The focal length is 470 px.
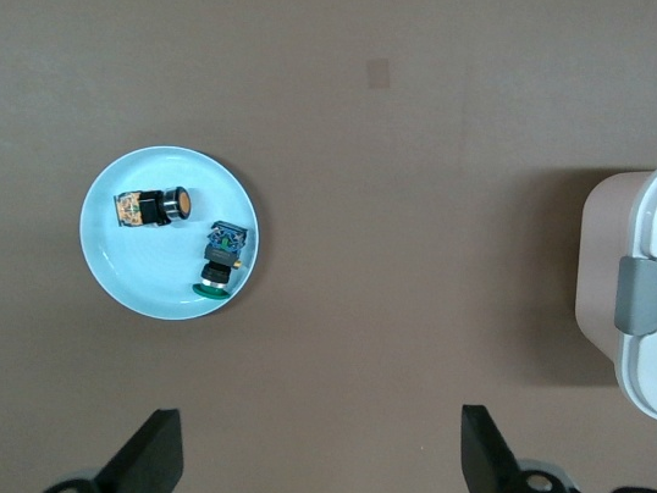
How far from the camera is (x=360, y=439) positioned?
559mm

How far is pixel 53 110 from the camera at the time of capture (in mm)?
500

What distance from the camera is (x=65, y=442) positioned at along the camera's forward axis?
0.567 metres

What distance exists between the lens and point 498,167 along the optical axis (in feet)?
1.635

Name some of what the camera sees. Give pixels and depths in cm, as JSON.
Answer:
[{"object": "blue plate", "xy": [126, 275], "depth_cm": 53.0}]

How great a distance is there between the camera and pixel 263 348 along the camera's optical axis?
54.2cm

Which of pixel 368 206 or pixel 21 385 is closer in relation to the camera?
pixel 368 206

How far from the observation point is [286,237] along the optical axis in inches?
20.41

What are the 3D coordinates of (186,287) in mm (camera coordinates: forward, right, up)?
(529, -156, -45)

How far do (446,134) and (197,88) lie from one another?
26.4 cm

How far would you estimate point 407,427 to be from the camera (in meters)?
0.555

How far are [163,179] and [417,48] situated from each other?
300mm

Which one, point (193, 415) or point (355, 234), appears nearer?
point (355, 234)

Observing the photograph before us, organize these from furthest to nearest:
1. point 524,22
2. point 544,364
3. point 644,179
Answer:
point 544,364 → point 524,22 → point 644,179

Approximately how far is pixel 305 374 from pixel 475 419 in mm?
427

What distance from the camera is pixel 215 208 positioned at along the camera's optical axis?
1.682 ft

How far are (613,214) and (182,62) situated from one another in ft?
1.456

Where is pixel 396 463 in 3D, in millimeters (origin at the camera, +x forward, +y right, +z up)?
(564, 81, -259)
